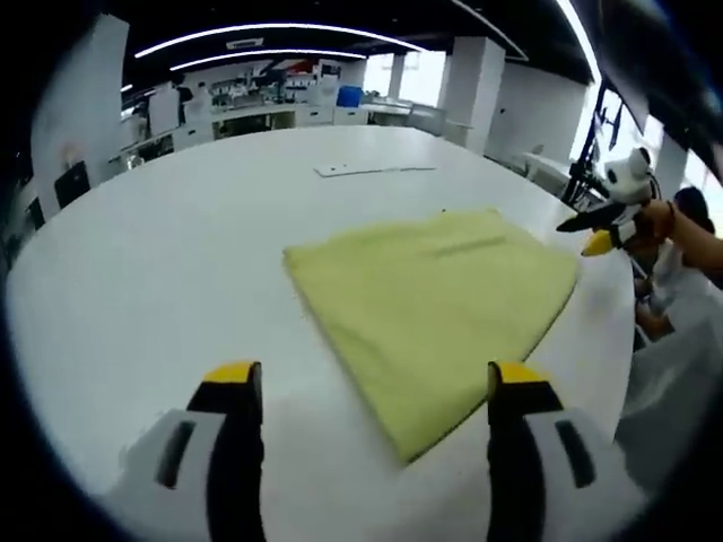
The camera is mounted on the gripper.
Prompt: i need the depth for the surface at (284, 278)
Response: 21.8cm.

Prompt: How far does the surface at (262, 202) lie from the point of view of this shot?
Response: 32.8cm.

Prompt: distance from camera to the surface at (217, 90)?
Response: 333.1cm.

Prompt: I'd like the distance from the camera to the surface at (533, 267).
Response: 27.6cm.

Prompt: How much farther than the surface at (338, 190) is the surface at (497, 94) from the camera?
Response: 264.1cm.

